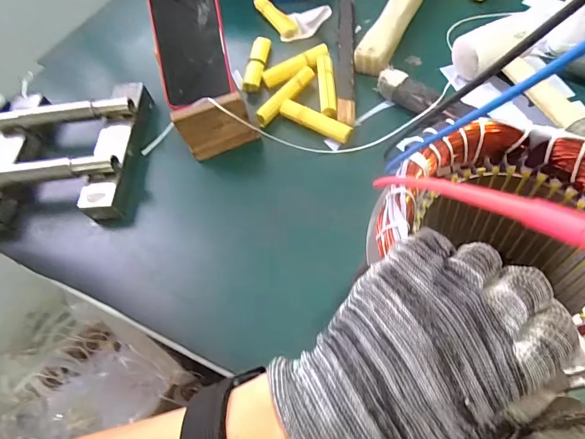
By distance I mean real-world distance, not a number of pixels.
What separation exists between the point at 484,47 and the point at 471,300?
0.405 meters

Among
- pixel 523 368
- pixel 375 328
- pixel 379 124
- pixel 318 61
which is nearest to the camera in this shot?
pixel 523 368

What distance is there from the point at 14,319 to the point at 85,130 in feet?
2.741

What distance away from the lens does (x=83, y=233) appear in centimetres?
46.9

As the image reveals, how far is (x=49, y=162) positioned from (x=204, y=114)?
0.244 meters

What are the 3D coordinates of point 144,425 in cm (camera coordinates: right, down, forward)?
(-7.5, 10.7, 20.4)

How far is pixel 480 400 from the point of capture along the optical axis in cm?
13.4

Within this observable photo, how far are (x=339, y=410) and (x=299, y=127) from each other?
37.7 centimetres

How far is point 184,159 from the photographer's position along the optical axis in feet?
1.819

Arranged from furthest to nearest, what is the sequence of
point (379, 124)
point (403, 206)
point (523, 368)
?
1. point (379, 124)
2. point (403, 206)
3. point (523, 368)

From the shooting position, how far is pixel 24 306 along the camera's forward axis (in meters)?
1.194

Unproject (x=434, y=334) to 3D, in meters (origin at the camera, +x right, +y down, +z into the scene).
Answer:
(0.057, 0.046, 0.144)

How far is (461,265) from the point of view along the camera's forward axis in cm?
15.3

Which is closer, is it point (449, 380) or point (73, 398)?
point (449, 380)

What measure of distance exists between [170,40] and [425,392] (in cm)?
49.6

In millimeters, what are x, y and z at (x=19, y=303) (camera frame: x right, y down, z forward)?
(-762, 243, 1180)

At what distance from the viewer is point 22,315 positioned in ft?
3.937

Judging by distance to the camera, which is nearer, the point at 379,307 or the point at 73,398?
the point at 379,307

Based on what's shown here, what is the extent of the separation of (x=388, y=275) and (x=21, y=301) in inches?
51.73

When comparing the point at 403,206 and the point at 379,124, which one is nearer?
the point at 403,206

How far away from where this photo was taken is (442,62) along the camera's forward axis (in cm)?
49.6

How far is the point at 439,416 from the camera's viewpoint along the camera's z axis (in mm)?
141

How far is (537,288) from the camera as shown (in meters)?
0.140
